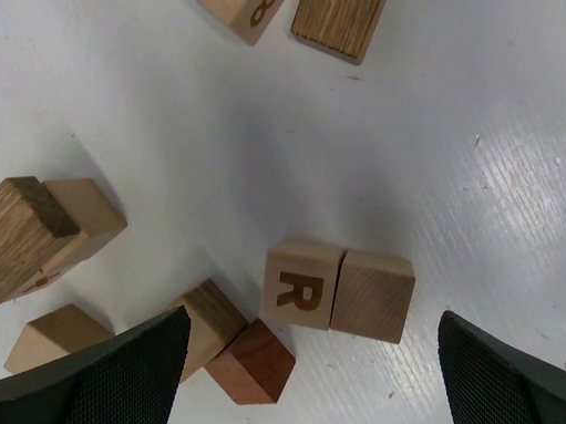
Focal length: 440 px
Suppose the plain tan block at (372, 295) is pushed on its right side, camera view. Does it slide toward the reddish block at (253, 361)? yes
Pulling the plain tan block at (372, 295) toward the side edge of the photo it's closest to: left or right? right
